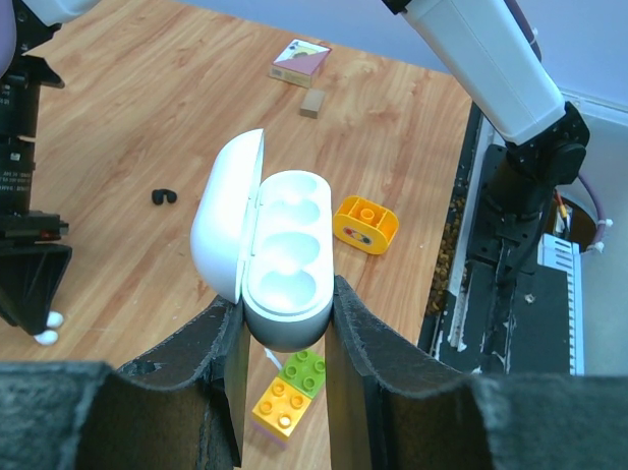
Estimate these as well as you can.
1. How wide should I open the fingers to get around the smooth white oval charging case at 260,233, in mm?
38 mm
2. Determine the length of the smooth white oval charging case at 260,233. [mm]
63 mm
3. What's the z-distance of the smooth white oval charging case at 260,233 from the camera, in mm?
121 mm
